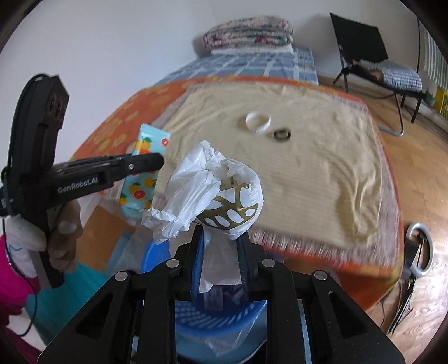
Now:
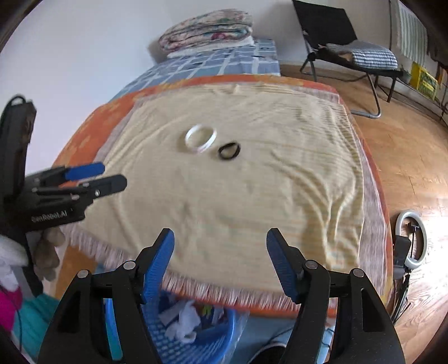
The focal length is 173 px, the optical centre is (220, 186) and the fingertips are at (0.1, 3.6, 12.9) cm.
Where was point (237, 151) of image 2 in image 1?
[288, 136]
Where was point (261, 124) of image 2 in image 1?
[305, 119]
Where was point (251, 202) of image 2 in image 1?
[299, 172]
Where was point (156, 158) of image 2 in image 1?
[218, 132]
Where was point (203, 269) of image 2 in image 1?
[262, 215]
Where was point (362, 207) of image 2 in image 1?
[380, 192]
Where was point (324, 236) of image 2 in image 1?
[352, 205]
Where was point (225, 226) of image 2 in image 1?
[280, 185]
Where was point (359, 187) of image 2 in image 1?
[378, 177]
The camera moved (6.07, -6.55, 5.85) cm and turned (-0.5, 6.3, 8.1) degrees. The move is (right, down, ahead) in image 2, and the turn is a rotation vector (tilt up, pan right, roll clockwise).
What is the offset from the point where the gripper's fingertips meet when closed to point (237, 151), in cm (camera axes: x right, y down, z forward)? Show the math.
In image 1: (288, 136)
Lens distortion: too large to triangulate
Estimated depth ≈ 28.3 cm
Right of the camera = (x − centre x) × depth / focal length = (237 − 220) × 28.3 / 173 = 2.8 cm
Down from the camera = (y − centre y) × depth / focal length = (151 − 186) × 28.3 / 173 = -5.7 cm
Offset = (right, down, depth) − fingertips = (2.8, -5.7, 28.3) − (0.1, 3.6, 12.9) = (2.7, -9.3, 15.4) cm
If I closed now, would that point be between the fingertips? no
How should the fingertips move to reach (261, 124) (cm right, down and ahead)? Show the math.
In image 1: (305, 119)
Lens distortion: too large to triangulate
Estimated depth ≈ 32.0 cm
Right of the camera ≈ 8.2 cm
Down from the camera ≈ -12.3 cm
Offset = (right, down, depth) − fingertips = (8.2, -12.3, 32.0) − (0.1, 3.6, 12.9) = (8.1, -15.9, 19.1) cm
If I closed now, would that point be between the fingertips? no
